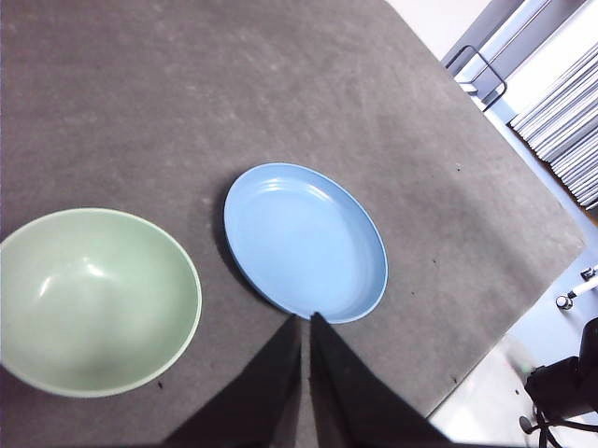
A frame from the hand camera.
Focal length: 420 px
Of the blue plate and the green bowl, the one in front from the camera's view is the green bowl.
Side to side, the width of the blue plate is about 19.7 centimetres.
